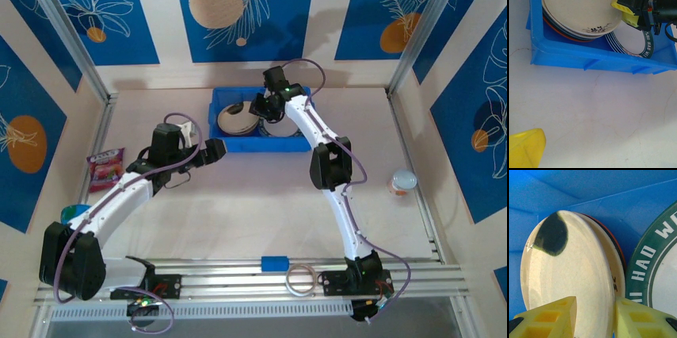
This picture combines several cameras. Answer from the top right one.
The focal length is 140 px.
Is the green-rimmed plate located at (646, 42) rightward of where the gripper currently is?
yes
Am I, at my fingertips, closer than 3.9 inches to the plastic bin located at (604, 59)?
no
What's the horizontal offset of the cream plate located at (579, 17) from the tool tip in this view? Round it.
left: 7 centimeters
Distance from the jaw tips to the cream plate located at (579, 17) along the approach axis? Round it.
24 centimeters
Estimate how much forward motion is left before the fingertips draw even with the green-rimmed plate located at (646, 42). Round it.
37 centimeters
